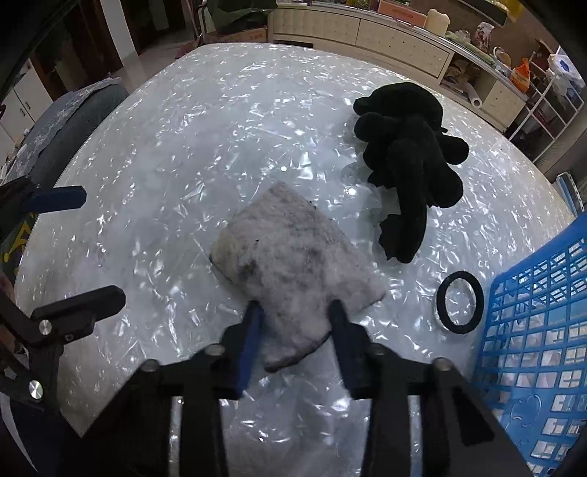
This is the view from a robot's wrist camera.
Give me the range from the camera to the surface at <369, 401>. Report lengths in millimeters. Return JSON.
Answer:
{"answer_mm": 106}
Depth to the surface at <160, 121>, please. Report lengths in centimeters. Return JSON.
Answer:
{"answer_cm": 18.5}
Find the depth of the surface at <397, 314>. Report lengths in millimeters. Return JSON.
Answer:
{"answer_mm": 125}
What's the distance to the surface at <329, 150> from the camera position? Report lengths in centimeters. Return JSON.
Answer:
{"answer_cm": 16.8}
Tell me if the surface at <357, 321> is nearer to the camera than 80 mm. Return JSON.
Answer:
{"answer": false}
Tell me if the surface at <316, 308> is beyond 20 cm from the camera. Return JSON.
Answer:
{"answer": false}
